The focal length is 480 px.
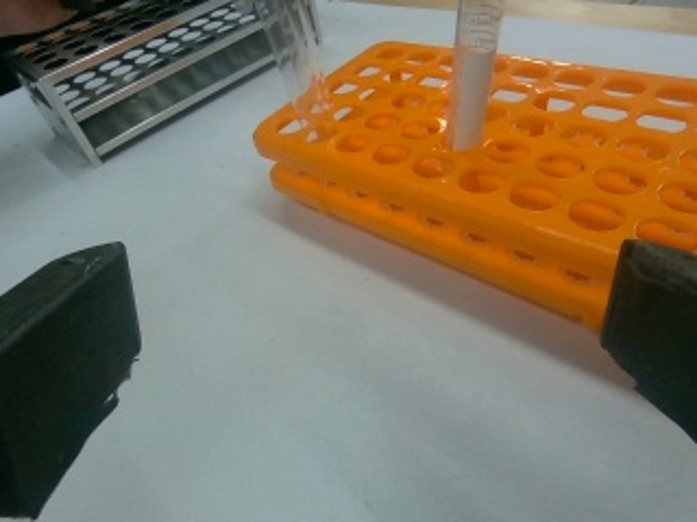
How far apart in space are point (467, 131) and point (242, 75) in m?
0.281

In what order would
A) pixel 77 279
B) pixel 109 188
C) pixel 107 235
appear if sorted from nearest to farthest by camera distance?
1. pixel 77 279
2. pixel 107 235
3. pixel 109 188

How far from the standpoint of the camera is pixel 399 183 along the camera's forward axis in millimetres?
203

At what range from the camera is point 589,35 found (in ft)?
1.209

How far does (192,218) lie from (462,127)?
17.5cm

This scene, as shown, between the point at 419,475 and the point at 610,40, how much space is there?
1.160 feet

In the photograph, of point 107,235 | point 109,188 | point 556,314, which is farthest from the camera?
point 109,188

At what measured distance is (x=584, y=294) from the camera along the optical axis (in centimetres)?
17.3

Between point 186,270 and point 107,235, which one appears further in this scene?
point 107,235

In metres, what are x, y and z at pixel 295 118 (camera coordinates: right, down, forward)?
(-0.030, -0.080, 0.263)

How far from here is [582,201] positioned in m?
0.175

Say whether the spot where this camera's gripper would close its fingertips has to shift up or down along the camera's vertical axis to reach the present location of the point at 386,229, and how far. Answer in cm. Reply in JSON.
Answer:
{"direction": "up", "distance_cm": 2.2}

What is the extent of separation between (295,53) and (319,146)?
0.044 meters

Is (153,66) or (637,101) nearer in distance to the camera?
(637,101)

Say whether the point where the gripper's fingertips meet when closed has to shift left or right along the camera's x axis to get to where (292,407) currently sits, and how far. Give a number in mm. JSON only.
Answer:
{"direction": "left", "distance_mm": 28}

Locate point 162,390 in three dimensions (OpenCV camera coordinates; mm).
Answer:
(-82, 57, 207)

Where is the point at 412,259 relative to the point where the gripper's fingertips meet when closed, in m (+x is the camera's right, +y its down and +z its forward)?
(0.026, -0.007, 0.123)

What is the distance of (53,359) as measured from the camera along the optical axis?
0.212ft

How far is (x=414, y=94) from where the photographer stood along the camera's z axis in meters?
0.255

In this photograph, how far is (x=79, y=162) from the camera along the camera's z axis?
37.2 cm

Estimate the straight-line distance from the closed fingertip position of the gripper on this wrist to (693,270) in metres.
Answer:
0.062

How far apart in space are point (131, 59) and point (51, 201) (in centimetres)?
12.7

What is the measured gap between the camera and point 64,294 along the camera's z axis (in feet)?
0.222

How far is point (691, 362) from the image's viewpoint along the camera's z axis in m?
0.071

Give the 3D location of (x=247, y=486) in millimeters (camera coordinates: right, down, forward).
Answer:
(-37, 82, 171)

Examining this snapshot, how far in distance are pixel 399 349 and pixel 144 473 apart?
0.368ft

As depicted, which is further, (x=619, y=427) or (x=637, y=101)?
(x=637, y=101)
